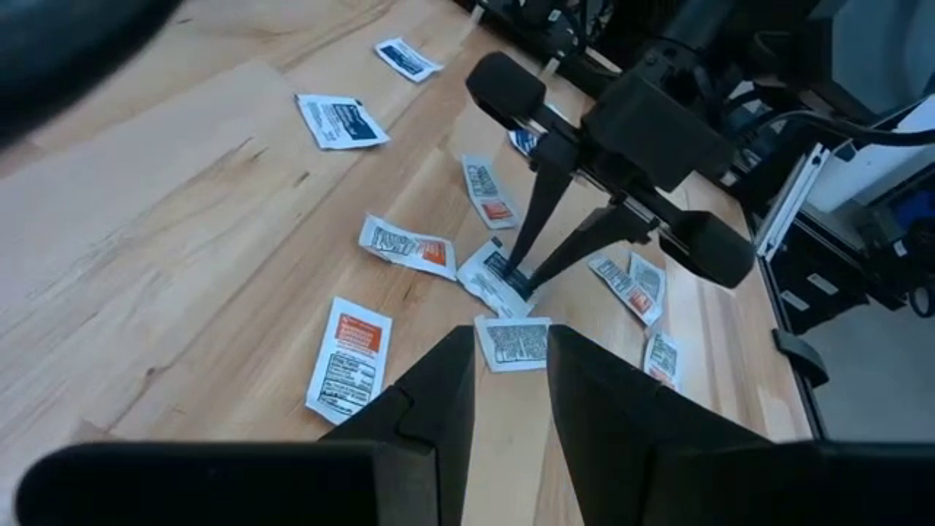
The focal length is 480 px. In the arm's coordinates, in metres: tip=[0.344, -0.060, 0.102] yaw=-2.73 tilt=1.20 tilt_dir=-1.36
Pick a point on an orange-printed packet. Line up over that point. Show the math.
Orange-printed packet: at (345, 386)
Going straight down, the gripper lands at: (365, 506)
Error right in the image ≈ -0.017 m
Error up in the image ≈ 0.046 m
Image right, in the arm's axes = (cos(yaw), sin(yaw)) = (cos(-2.73), sin(-2.73)) = (-0.916, -0.400)
Image up, in the arm's axes = (-sin(yaw), cos(yaw)) = (0.400, -0.916)
Move = error right × image right + error up × image up = -0.017 × (-0.916, -0.400) + 0.046 × (0.400, -0.916) = (0.034, -0.035) m
Target = tip + move = (0.344, -0.060) + (0.034, -0.035) = (0.378, -0.095) m
Distance to move = √(0.034² + (-0.035)²) = 0.049 m
Already lined up (within 0.02 m)? 0.049 ≥ 0.02, so no
